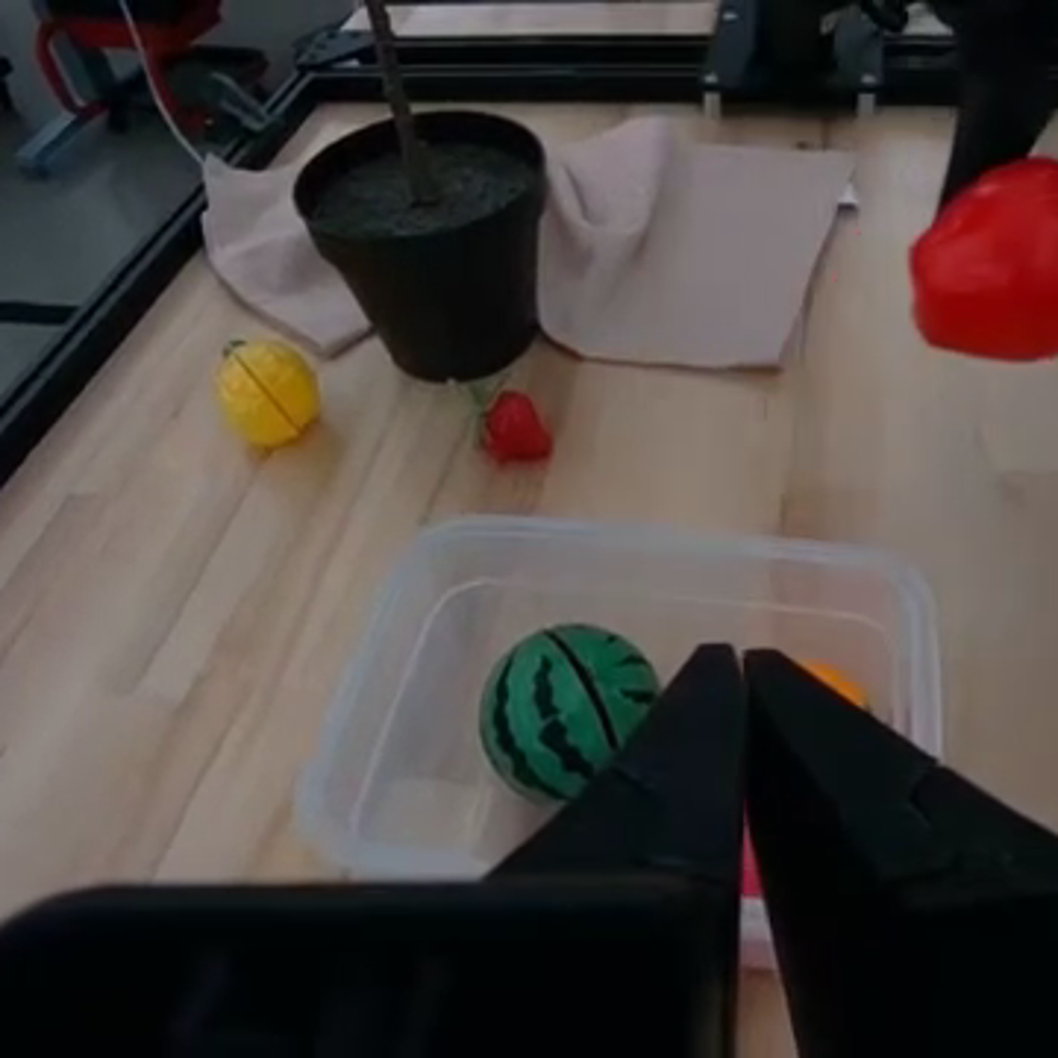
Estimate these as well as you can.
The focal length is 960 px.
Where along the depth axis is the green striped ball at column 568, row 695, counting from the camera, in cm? Its depth is about 30.8 cm.
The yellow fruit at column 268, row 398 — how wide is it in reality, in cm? I'd say 4.6 cm.
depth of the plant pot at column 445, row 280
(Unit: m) About 0.442 m from the camera.
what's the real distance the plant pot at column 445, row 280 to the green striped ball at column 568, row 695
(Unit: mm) Estimated: 228 mm.
